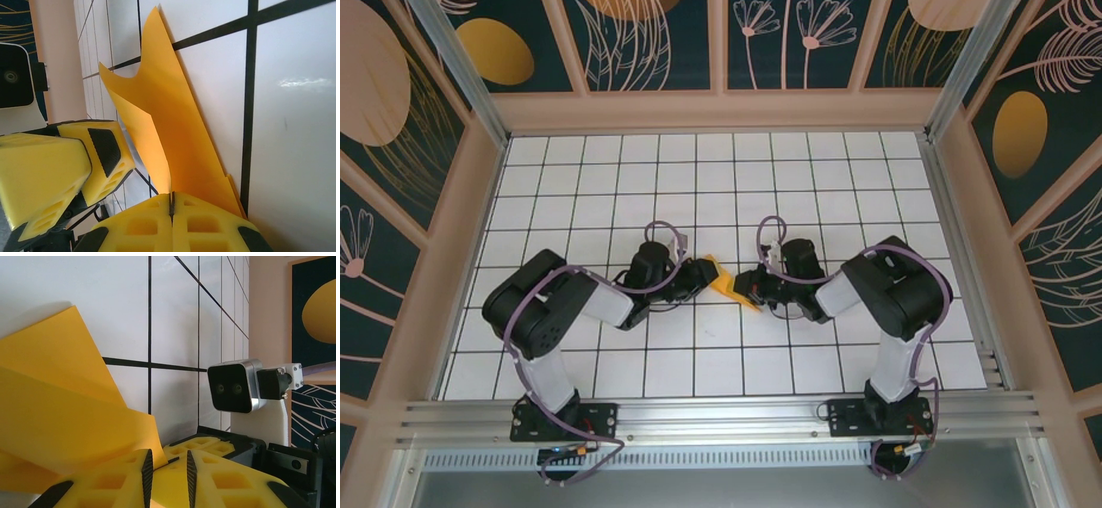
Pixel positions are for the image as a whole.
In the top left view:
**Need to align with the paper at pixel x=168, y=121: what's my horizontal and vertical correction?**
2 millimeters left, 26 millimeters up

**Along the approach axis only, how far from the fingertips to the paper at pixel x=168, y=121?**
35 millimeters

